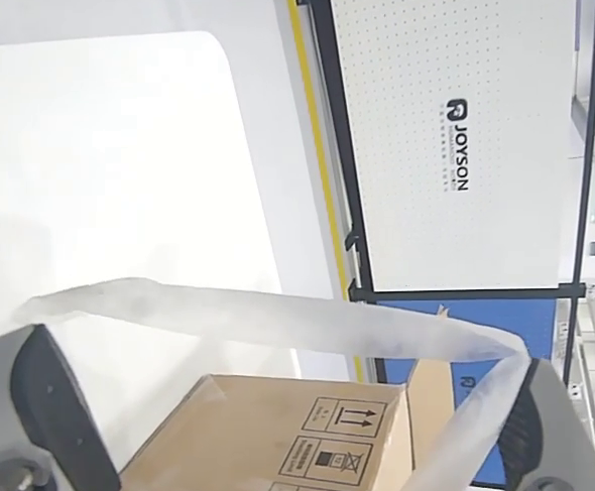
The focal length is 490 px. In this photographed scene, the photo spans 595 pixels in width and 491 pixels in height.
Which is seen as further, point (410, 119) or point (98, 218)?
point (410, 119)

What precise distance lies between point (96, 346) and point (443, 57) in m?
2.175

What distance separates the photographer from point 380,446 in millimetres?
261

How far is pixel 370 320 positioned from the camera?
135 millimetres

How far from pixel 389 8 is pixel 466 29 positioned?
32.2cm

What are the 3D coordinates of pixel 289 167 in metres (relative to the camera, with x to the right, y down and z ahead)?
(-0.029, -0.313, 2.081)

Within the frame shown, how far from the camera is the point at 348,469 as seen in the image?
24.8 cm

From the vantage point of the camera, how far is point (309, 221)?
2.257 meters

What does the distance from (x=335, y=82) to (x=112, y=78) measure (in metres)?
2.142

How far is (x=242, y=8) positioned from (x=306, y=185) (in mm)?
730

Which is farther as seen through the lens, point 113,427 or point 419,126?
point 419,126

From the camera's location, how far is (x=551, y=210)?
224.9cm

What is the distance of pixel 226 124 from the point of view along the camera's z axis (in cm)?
44.1

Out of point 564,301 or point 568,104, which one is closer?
point 568,104

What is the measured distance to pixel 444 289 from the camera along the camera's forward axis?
8.454 feet

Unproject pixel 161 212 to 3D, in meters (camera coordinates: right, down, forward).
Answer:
(-0.095, -0.023, 0.350)

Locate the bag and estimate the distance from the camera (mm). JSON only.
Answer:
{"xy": [261, 314], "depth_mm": 146}

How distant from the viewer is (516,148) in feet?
7.214
